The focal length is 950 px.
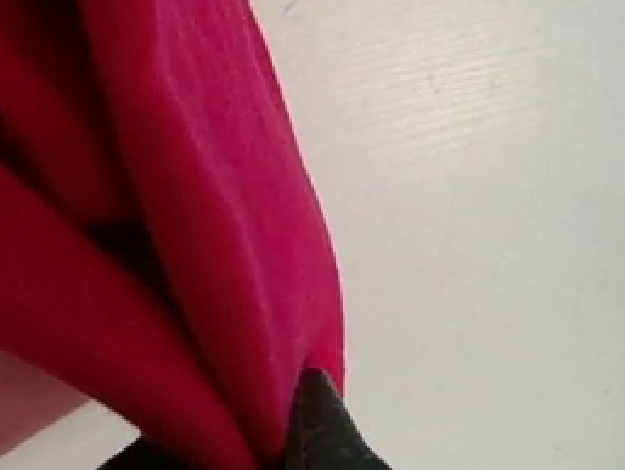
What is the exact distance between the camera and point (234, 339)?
11.2cm

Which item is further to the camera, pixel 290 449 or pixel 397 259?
pixel 397 259

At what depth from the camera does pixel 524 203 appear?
42.4cm

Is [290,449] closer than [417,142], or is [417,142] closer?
[290,449]

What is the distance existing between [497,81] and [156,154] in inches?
11.94

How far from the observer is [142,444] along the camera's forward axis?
106 mm

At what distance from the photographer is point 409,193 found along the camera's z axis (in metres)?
0.39

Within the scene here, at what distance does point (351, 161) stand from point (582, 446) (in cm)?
23.6

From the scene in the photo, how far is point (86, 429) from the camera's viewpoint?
34.5cm

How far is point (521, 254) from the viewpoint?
43.5 cm

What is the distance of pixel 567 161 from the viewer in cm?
43.0

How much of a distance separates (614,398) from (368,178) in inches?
8.66

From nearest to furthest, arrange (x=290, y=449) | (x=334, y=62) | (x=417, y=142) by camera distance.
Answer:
(x=290, y=449), (x=334, y=62), (x=417, y=142)

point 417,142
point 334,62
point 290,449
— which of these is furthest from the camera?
point 417,142

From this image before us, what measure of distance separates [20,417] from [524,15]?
9.80 inches

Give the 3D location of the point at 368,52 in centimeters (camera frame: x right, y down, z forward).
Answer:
(2.1, -6.7, 35.7)

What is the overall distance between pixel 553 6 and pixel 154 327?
0.32 m

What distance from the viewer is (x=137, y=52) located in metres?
0.11

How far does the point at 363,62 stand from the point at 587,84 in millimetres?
120

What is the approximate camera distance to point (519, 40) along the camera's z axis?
0.39 metres

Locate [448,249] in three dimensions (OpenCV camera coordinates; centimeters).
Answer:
(5.8, 0.7, 41.0)

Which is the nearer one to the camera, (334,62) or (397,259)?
(334,62)

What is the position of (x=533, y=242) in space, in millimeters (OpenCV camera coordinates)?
(101, 4, 436)
